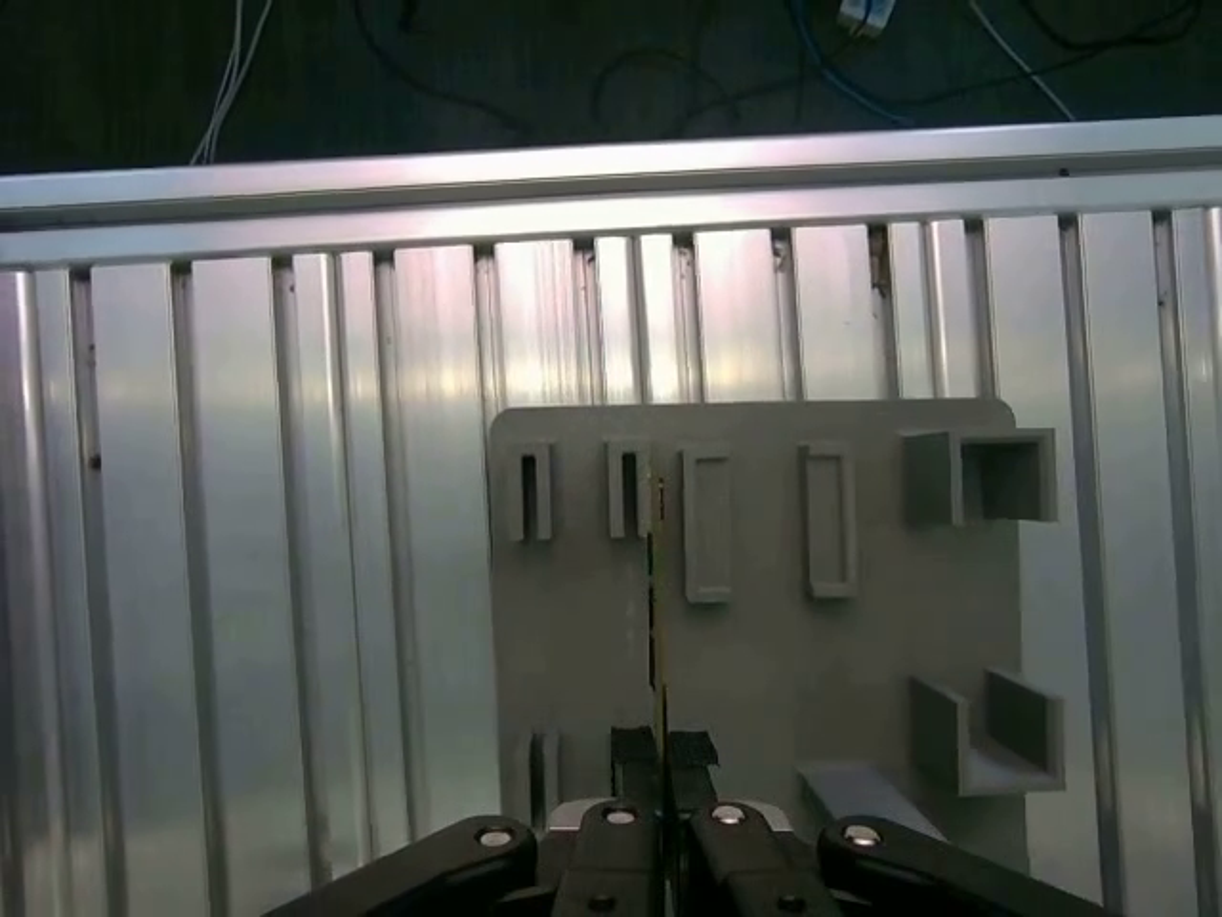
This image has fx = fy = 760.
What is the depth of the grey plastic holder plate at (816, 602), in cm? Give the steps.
Physical span ≈ 20.7 cm
Edges: (494, 590), (1019, 634)
Apparent span = √((1019 - 494)² + (634 - 590)²) = 527 px
Depth = focal length · physical span / apparent span = 760 · 20.7 / 527 = 29.9 cm
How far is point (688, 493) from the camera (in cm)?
28.2
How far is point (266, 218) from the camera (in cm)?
29.8
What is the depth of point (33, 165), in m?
1.115
